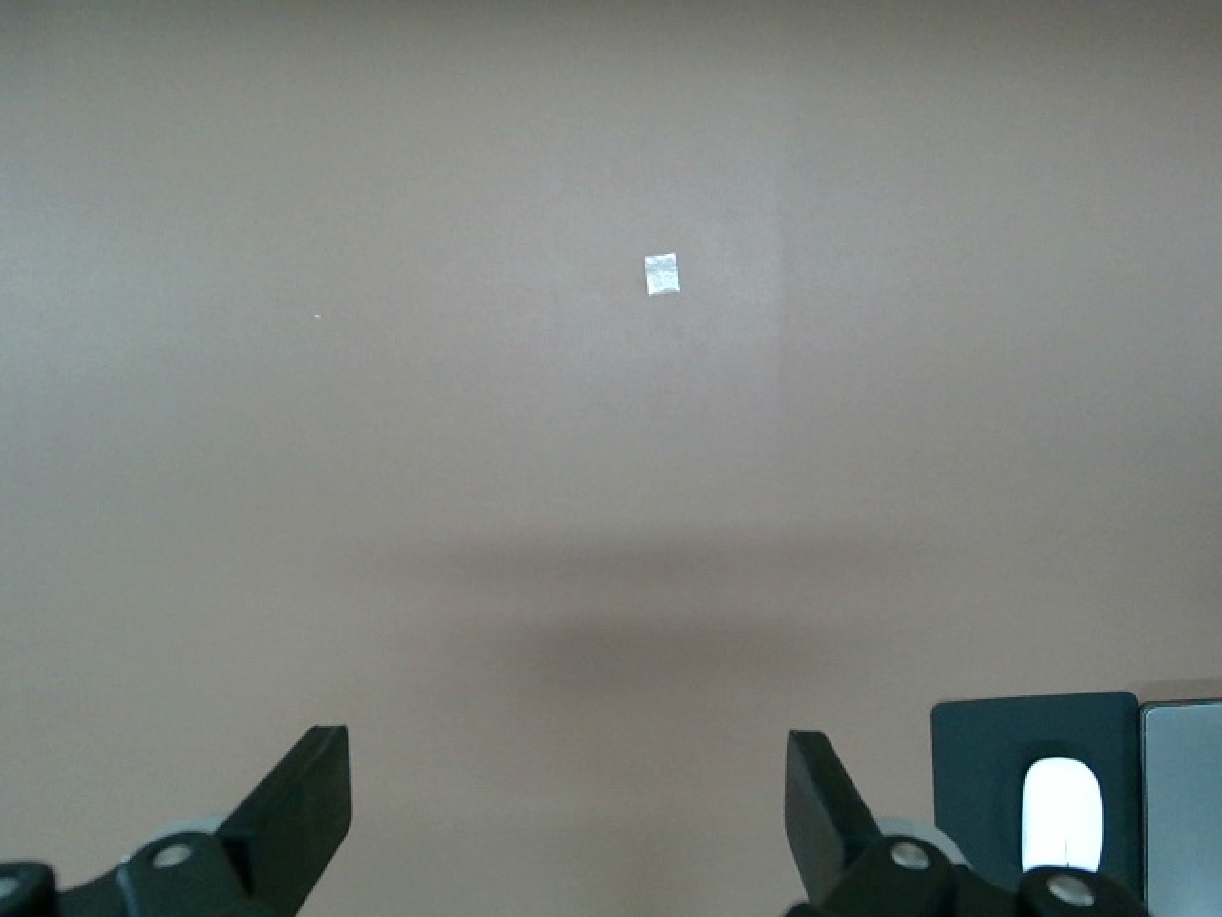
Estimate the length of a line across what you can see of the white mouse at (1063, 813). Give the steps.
Actual size ≈ 5.9 cm
Edges: (1022, 813), (1102, 813)
Size in the image = 1102 - 1022 = 80 px
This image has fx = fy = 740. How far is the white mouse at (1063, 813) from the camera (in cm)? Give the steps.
Depth = focal length · actual size / size in the image = 740 · 5.9 / 80 = 54.6 cm
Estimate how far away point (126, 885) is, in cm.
9.9
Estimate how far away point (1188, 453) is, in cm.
55.9
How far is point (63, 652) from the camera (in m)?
0.64
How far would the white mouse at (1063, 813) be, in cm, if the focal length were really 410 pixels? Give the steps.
Depth = focal length · actual size / size in the image = 410 · 5.9 / 80 = 30.2 cm
